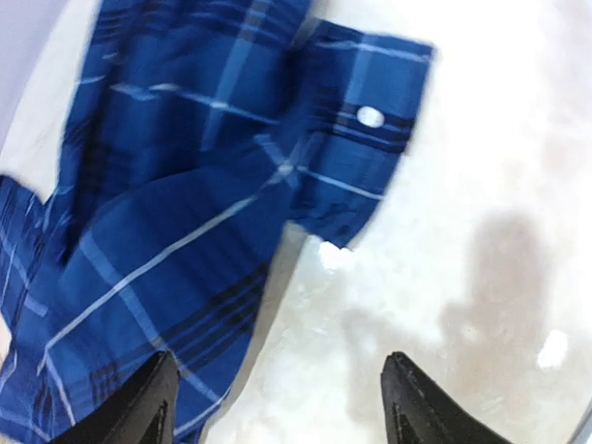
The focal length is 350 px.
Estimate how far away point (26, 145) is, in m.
0.38
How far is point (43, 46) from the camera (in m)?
0.41
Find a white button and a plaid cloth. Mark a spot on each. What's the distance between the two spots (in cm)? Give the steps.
White button: at (368, 115), depth ≈ 21.8 cm
Plaid cloth: at (214, 130), depth ≈ 23.9 cm
Gap across the image ≈ 10.2 cm
Depth gap = 23.9 - 21.8 = 2.1 cm
Straight-line distance = √(gap across the image² + depth gap²) = √(10.2² + 2.1²) = 10.4 cm
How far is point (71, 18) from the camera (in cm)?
39.6
